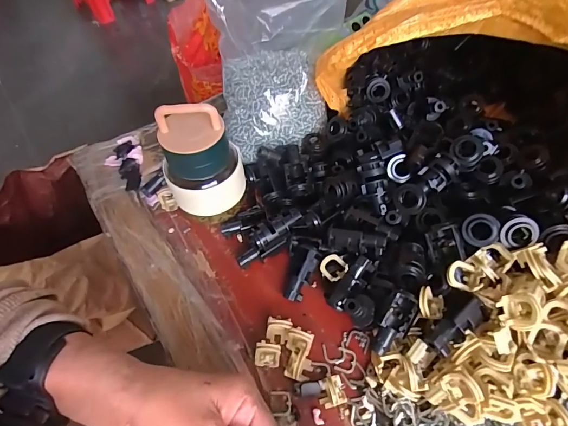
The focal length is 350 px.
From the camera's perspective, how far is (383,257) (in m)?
0.316

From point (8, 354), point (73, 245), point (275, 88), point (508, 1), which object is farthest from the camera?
point (73, 245)

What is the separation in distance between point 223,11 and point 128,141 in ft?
0.634

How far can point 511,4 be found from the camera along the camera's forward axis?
28.6 centimetres

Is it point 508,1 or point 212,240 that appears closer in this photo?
point 508,1

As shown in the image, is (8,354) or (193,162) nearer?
(8,354)

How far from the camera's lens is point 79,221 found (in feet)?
2.505

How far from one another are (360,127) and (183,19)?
0.624m

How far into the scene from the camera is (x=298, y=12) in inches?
15.39

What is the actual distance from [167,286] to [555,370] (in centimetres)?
31.1

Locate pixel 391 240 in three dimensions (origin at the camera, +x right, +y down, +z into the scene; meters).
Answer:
(0.098, 0.025, 0.321)

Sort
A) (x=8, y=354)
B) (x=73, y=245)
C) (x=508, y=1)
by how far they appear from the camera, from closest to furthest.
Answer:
(x=8, y=354)
(x=508, y=1)
(x=73, y=245)

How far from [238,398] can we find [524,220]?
0.803 feet

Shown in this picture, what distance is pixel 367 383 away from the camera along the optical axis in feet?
0.942

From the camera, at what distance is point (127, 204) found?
39.1cm

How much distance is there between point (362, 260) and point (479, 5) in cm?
23.5

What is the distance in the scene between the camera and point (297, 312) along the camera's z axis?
327mm

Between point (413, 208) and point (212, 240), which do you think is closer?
point (413, 208)

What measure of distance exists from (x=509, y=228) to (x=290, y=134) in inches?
8.84

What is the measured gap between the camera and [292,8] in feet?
1.293

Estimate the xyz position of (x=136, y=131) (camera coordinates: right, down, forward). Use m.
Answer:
(-0.187, -0.103, 0.444)

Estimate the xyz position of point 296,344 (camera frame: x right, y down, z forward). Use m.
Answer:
(0.011, 0.116, 0.309)

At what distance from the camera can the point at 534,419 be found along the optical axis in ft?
0.796
